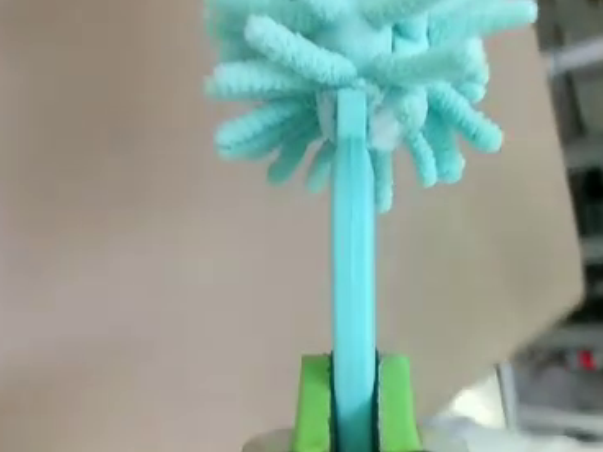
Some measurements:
How far is the spot at 595,46 away from the handle at 353,333? Roughly is fine. Answer: 169 cm
Compute the depth of the handle at 353,333 in camera coordinates. Roughly is fine. Answer: 13 cm
In three-dimensional space, how far apart are the spot at 433,244 and the spot at 45,0? Roughly is fine. Answer: 38 cm
Say the depth of the spot at 575,115. Roughly is fine. Answer: 241 cm
Work out how far the spot at 295,216 is from the camera's viewpoint. Roughly is fine. Answer: 45 cm
